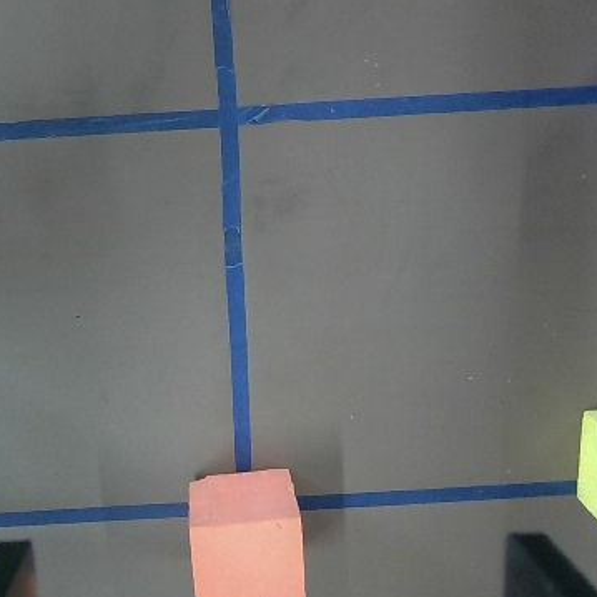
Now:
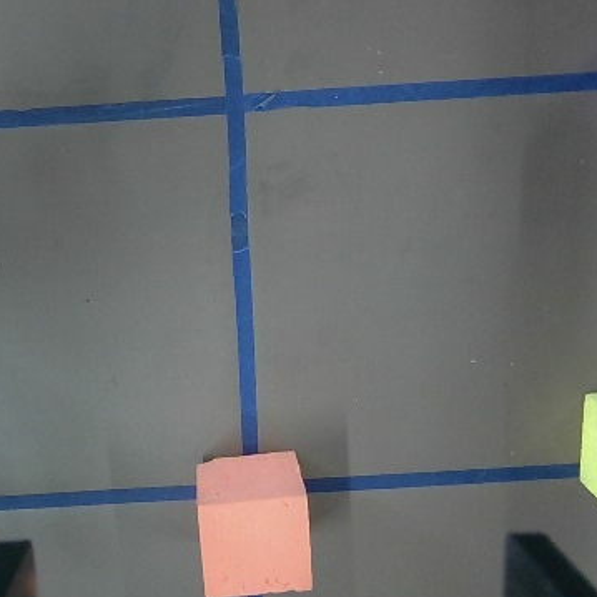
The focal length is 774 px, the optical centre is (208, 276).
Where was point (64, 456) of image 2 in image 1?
[53, 473]
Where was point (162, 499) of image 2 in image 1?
[154, 517]
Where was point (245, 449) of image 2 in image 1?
[238, 467]
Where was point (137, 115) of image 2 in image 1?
[127, 128]
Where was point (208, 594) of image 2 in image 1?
out of view
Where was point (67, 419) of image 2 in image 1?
[57, 437]
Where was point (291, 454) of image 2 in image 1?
[285, 472]
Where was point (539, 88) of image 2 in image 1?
[540, 102]
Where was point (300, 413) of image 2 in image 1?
[294, 430]
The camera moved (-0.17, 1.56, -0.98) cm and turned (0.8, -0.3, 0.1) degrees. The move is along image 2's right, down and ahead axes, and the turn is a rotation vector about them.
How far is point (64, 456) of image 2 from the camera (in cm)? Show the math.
Same point in image 1: (53, 473)
Lens distortion: small
Without the rotation = (53, 473) rotated by (-0.8, 0.3, -0.1) degrees = (57, 485)
Disparity in y = 485 - 456 = 29 px
Pixels from centre = 485 - 276 = 209 px
Depth = (focal length × move down - pixels from centre × move ahead) / disparity = (774 × 1.56 - 209 × (-0.98)) / 29 = (1207.44 - (-204.82)) / 29 = 1412.26 / 29 = 48.7 cm
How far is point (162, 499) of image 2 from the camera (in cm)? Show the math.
Same point in image 1: (154, 517)
Lens distortion: small
Without the rotation = (154, 517) rotated by (-0.8, 0.3, -0.1) degrees = (158, 529)
Disparity in y = 529 - 499 = 30 px
Pixels from centre = 529 - 276 = 253 px
Depth = (focal length × move down - pixels from centre × move ahead) / disparity = (774 × 1.56 - 253 × (-0.98)) / 30 = (1207.44 - (-247.94)) / 30 = 1455.38 / 30 = 48.5 cm
